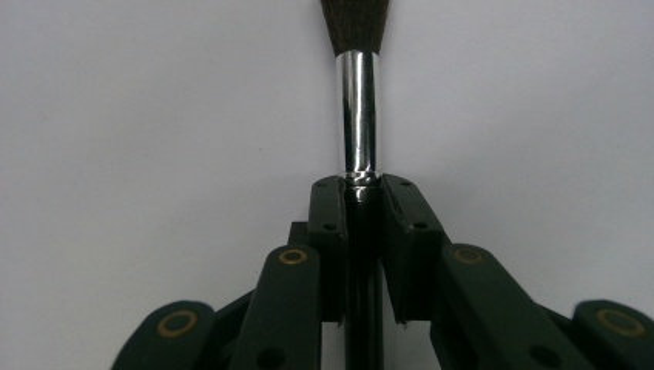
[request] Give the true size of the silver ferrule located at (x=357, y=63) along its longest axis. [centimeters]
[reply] 3.4 centimeters.
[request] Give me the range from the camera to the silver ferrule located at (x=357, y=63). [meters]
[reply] 0.090 meters.
